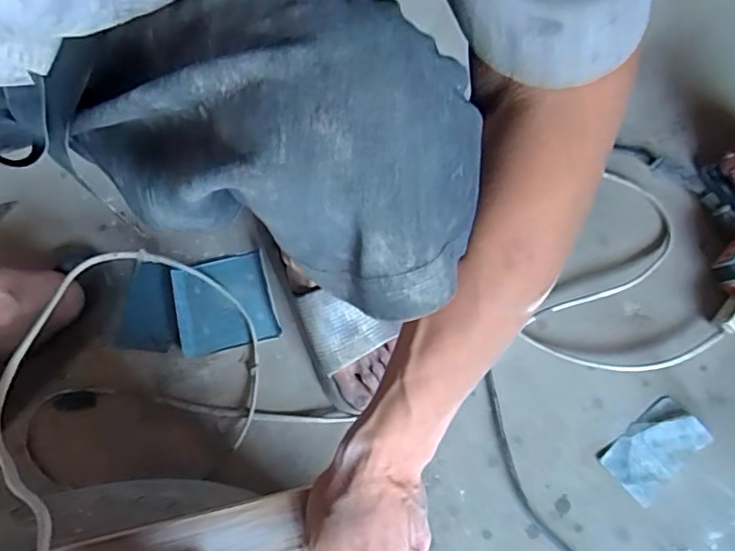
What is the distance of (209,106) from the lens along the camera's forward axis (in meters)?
0.251

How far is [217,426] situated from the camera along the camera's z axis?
0.632 m

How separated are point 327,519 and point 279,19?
0.282m

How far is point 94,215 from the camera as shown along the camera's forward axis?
702 millimetres

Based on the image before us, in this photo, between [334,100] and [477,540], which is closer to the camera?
[334,100]

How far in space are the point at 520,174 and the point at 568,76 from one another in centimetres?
4.3

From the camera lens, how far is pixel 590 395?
641 millimetres

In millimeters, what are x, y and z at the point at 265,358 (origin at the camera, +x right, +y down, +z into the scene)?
(-123, 100, 664)

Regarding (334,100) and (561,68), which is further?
(561,68)

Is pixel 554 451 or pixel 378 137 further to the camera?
pixel 554 451

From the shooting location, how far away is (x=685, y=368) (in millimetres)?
659

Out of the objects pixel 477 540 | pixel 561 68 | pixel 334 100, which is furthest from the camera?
pixel 477 540

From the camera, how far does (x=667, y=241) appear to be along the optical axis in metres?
0.696

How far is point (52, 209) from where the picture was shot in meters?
0.705

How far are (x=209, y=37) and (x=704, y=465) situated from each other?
646mm

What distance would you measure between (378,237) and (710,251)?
24.19 inches

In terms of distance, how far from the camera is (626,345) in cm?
65.8

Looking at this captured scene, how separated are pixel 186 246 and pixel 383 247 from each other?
0.533 m

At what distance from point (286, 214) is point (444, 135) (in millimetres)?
68

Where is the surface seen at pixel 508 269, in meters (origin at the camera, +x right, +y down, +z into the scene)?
(0.066, -0.002, 0.270)

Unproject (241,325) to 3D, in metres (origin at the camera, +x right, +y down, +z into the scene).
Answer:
(-0.150, 0.060, 0.663)

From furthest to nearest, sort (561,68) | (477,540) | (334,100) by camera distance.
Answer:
1. (477,540)
2. (561,68)
3. (334,100)

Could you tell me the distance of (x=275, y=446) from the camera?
63.7cm
